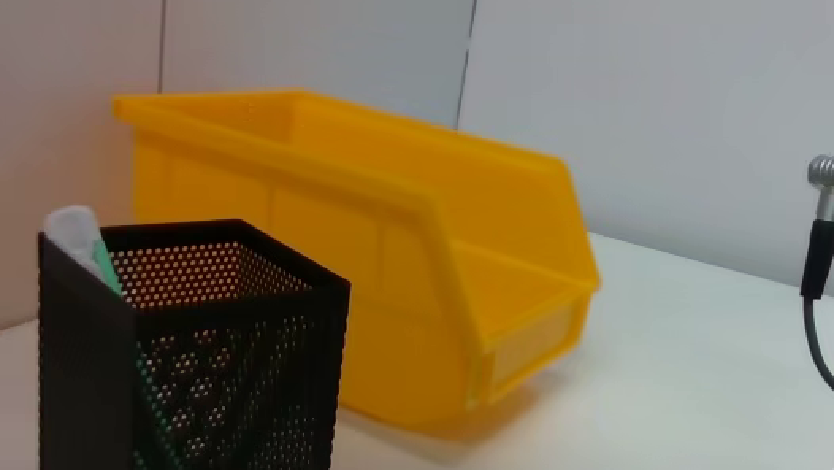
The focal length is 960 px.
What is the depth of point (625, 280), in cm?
75.1
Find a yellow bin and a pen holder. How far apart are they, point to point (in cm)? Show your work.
Yellow bin: at (424, 246), depth ≈ 40.9 cm
Pen holder: at (187, 389), depth ≈ 28.1 cm
Offset in the image plane ≈ 7.7 cm
Depth offset = 40.9 - 28.1 = 12.8 cm
Distance = sqrt(offset in the image plane^2 + depth offset^2) = sqrt(7.7^2 + 12.8^2) = 14.9 cm
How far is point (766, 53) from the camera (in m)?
0.816
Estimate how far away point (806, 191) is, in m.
0.839
